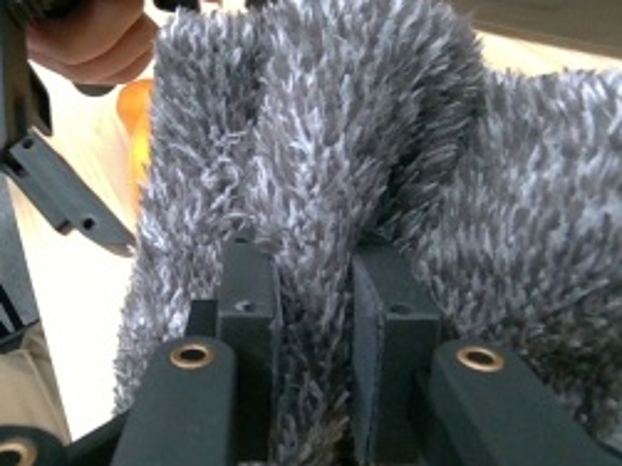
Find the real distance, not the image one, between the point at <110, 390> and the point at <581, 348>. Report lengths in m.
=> About 0.193 m.
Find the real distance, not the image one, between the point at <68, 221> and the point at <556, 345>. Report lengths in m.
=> About 0.112 m.
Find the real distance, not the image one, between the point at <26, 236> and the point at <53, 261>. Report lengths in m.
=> About 0.032 m.
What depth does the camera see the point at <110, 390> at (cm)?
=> About 22.5 cm.
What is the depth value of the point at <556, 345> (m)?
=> About 0.090 m.
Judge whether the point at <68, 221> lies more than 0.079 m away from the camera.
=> Yes.
